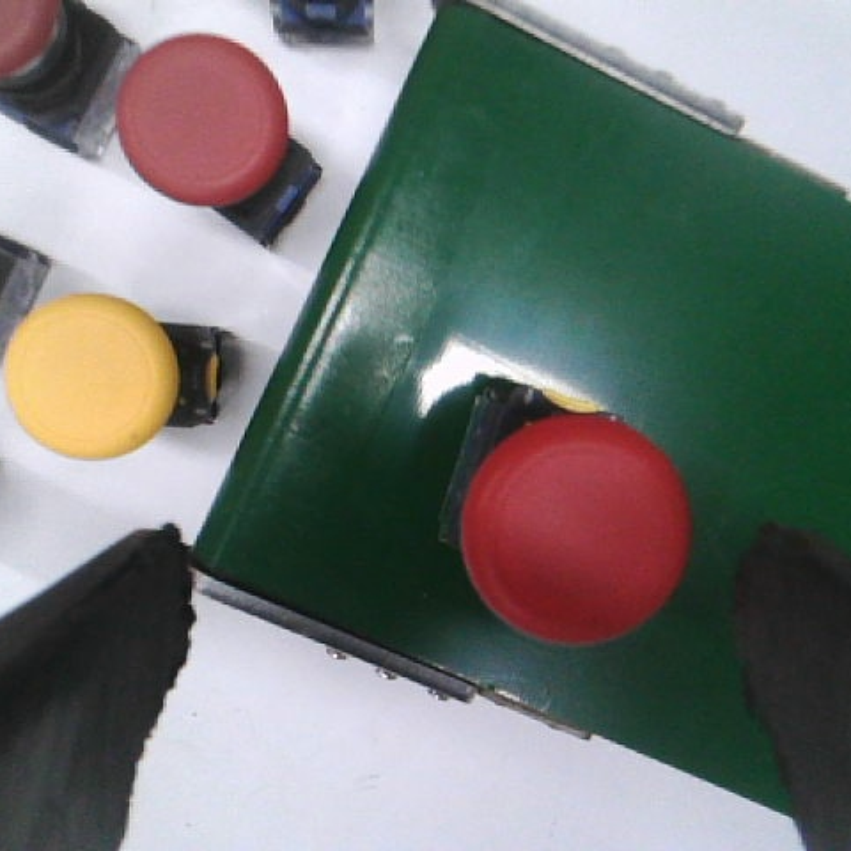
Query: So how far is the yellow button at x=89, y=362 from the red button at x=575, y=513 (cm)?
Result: roughly 12.1 cm
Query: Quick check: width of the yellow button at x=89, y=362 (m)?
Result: roughly 0.038 m
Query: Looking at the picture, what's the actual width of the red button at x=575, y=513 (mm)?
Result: roughly 39 mm
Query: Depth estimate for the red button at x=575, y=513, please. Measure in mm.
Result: roughly 147 mm
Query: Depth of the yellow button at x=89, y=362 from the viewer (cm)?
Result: roughly 20.1 cm
